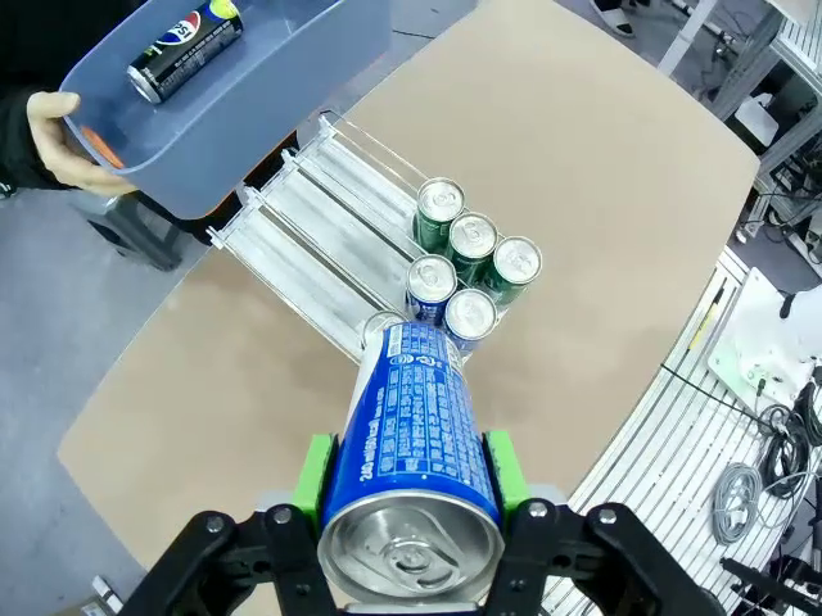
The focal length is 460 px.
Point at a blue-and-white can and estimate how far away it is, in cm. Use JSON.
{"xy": [432, 275], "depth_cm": 46.2}
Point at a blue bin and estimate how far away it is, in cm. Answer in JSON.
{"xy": [186, 148], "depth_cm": 26.7}
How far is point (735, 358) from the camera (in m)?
0.705
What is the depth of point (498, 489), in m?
0.116
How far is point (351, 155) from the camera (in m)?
0.642
